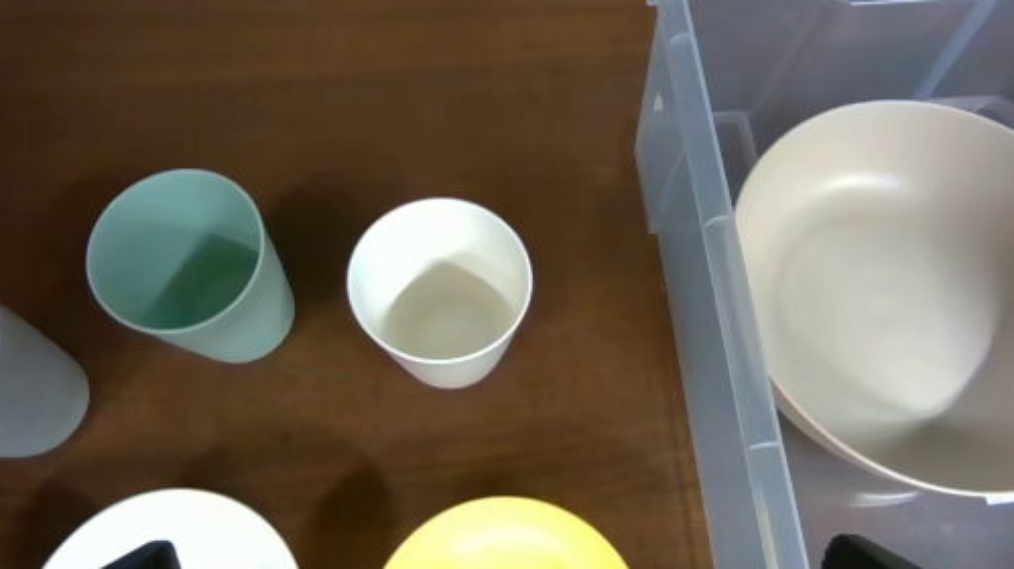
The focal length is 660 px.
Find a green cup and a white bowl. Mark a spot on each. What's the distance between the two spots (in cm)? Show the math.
Green cup: at (185, 267), depth: about 34.0 cm
White bowl: at (958, 315), depth: about 36.4 cm
Gap across the image: about 41.8 cm
Depth gap = 36.4 - 34.0 = 2.4 cm
Total distance = sqrt(gap across the image^2 + depth gap^2) = sqrt(41.8^2 + 2.4^2) = 41.9 cm
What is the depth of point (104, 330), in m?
0.357
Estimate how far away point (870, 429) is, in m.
0.344
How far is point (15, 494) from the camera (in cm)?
32.8
